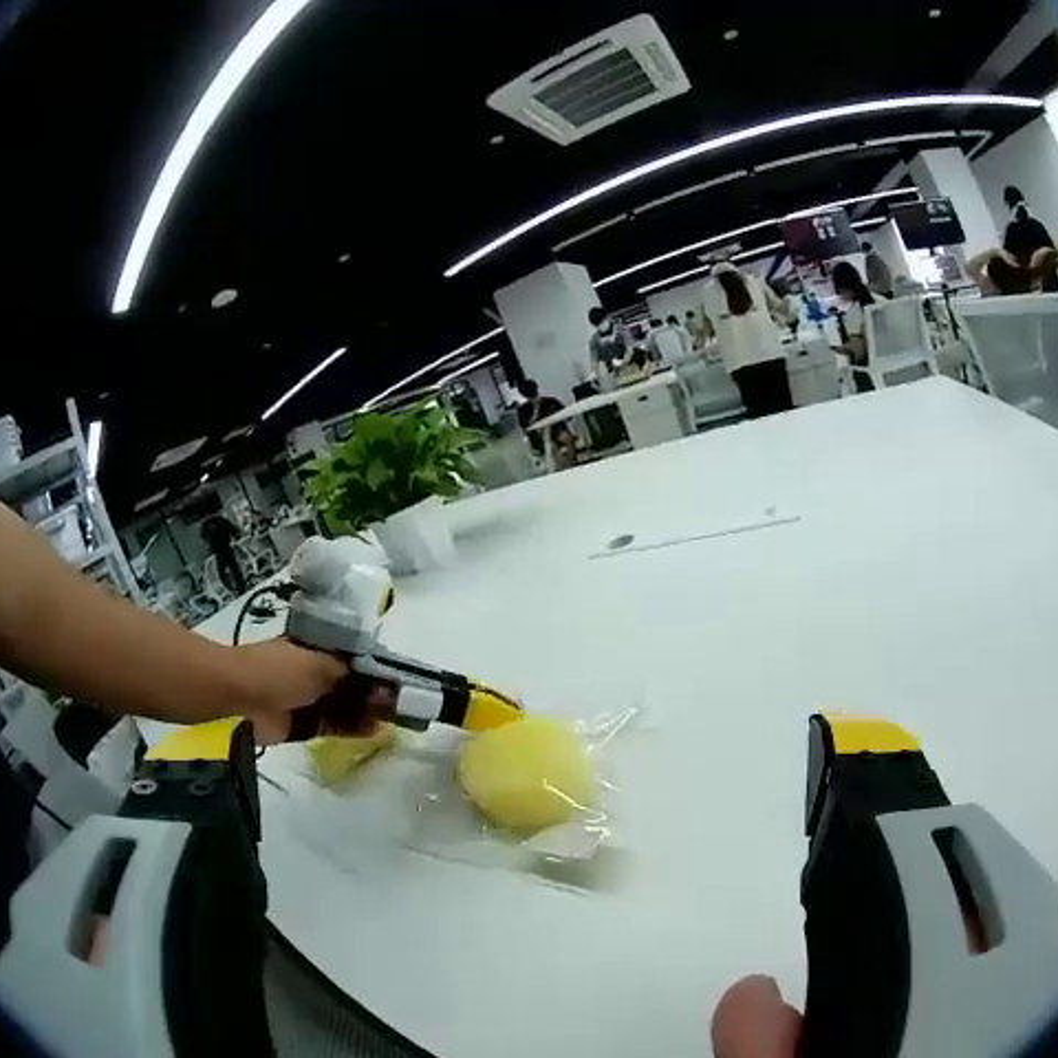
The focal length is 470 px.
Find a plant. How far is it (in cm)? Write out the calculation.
Location: (400, 461)
Opposite edges: (373, 413), (407, 506)
Span in the image = sqrt((407 - 373)^2 + (506 - 413)^2) = 99 px
Actual span: about 19.0 cm
Distance = focal length * actual span / span in the image = 470 * 19.0 / 99 = 90.2 cm
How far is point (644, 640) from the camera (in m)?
0.407
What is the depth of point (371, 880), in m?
0.234
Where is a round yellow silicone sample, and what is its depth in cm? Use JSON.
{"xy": [525, 772], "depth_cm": 25.0}
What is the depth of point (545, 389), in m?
5.709
